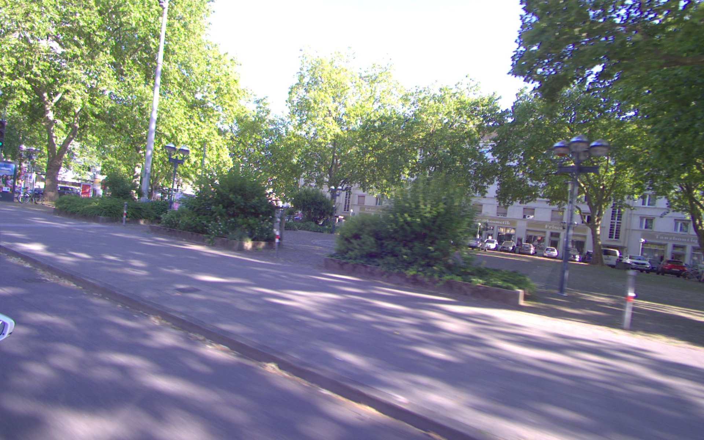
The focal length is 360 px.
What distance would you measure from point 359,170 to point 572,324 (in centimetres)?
4278

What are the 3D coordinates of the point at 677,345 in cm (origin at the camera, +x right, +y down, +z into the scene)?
(509, 176, 570)

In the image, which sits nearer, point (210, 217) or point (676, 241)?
point (210, 217)

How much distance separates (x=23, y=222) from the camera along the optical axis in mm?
13448

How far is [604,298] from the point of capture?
948 cm

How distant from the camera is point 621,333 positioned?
6.04 m

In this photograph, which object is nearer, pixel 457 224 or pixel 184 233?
pixel 457 224

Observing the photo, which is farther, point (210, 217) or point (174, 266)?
point (210, 217)

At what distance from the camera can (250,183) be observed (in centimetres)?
1157

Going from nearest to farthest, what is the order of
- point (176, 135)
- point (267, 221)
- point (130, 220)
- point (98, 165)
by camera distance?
point (267, 221) < point (130, 220) < point (176, 135) < point (98, 165)

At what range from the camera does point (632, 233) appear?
48417 millimetres

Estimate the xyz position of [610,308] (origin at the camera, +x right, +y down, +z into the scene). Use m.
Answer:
(5.74, 1.68, 8.08)

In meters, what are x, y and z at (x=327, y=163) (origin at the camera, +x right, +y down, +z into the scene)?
(-3.61, -8.70, 49.36)

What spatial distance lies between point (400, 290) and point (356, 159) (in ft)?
130

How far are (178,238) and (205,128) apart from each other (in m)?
26.2

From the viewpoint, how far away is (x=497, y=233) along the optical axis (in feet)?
188

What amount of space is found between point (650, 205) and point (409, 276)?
55.2 m

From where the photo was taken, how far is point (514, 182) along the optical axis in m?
40.0

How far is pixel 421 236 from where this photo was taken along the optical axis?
868cm

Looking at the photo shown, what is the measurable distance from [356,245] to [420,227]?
1902 millimetres

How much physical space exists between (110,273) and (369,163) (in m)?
42.8

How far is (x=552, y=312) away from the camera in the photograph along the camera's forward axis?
7.18 meters

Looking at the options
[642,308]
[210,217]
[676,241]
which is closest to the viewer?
[642,308]
